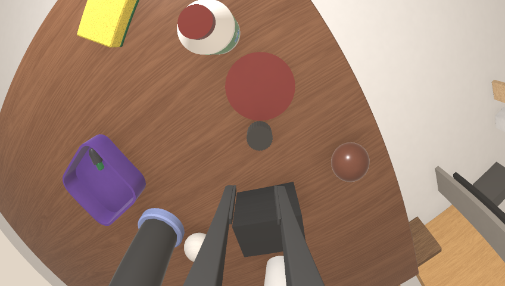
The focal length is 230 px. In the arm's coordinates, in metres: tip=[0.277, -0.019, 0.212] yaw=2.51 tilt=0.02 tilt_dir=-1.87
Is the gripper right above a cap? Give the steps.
Cap: at (259, 136)
Spot straight below the gripper: (256, 131)
Offset right in the picture ≈ 0.005 m
Offset up in the picture ≈ -0.006 m
Picture right, in the arm's axes = (cos(yaw), sin(yaw)) = (cos(2.51), sin(2.51)) = (-0.807, 0.590)
Picture up, in the arm's axes = (-sin(yaw), cos(yaw)) = (-0.590, -0.807)
Move = offset right × picture right + offset up × picture up = 0.005 × (-0.807, 0.590) + (-0.006) × (-0.590, -0.807) = (0.000, 0.008) m
New position = tip + move = (0.277, -0.019) + (0.000, 0.008) = (0.277, -0.011) m
Distance to move = √(0.000² + 0.008²) = 0.008 m
Lined up (within 0.02 m)? 0.008 < 0.02, so yes
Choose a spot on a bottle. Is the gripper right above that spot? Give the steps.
Bottle: at (208, 28)
Spot straight below the gripper: (256, 131)
Offset right in the picture ≈ -0.039 m
Offset up in the picture ≈ 0.120 m
Picture right, in the arm's axes = (cos(yaw), sin(yaw)) = (cos(2.51), sin(2.51)) = (-0.807, 0.590)
Picture up, in the arm's axes = (-sin(yaw), cos(yaw)) = (-0.590, -0.807)
Move = offset right × picture right + offset up × picture up = -0.039 × (-0.807, 0.590) + 0.120 × (-0.590, -0.807) = (-0.039, -0.120) m
New position = tip + move = (0.277, -0.019) + (-0.039, -0.120) = (0.238, -0.139) m
Distance to move = √((-0.039)² + (-0.120)²) = 0.126 m
Lined up (within 0.02 m)? 0.126 ≥ 0.02, so no
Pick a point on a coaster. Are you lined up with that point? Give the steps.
Coaster: at (259, 86)
Spot straight below the gripper: (256, 131)
Offset right in the picture ≈ 0.004 m
Offset up in the picture ≈ 0.057 m
Picture right, in the arm's axes = (cos(yaw), sin(yaw)) = (cos(2.51), sin(2.51)) = (-0.807, 0.590)
Picture up, in the arm's axes = (-sin(yaw), cos(yaw)) = (-0.590, -0.807)
Move = offset right × picture right + offset up × picture up = 0.004 × (-0.807, 0.590) + 0.057 × (-0.590, -0.807) = (-0.037, -0.044) m
New position = tip + move = (0.277, -0.019) + (-0.037, -0.044) = (0.240, -0.063) m
Distance to move = √((-0.037)² + (-0.044)²) = 0.057 m
Lined up (within 0.02 m)? 0.057 ≥ 0.02, so no
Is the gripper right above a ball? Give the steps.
Ball: at (350, 162)
Spot straight below the gripper: (256, 131)
Offset right in the picture ≈ 0.125 m
Offset up in the picture ≈ -0.031 m
Picture right, in the arm's axes = (cos(yaw), sin(yaw)) = (cos(2.51), sin(2.51)) = (-0.807, 0.590)
Picture up, in the arm's axes = (-sin(yaw), cos(yaw)) = (-0.590, -0.807)
Move = offset right × picture right + offset up × picture up = 0.125 × (-0.807, 0.590) + (-0.031) × (-0.590, -0.807) = (-0.083, 0.099) m
New position = tip + move = (0.277, -0.019) + (-0.083, 0.099) = (0.194, 0.080) m
Distance to move = √((-0.083)² + 0.099²) = 0.129 m
Lined up (within 0.02 m)? 0.129 ≥ 0.02, so no
